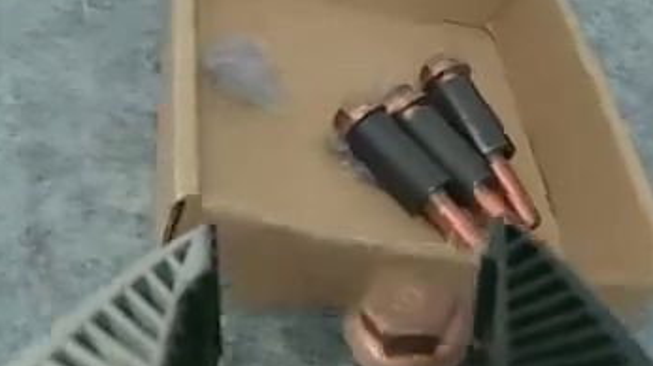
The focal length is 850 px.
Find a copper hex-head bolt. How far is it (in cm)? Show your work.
Location: (395, 161)
Edge pixels: (392, 196), (432, 158)
Size in the image = √((432 - 392)² + (196 - 158)²) = 55 px
Actual size ≈ 1.9 cm
Depth = focal length · actual size / size in the image = 850 · 1.9 / 55 = 29.4 cm
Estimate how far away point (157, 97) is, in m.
0.286
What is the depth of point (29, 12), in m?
0.299
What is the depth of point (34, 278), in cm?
22.5
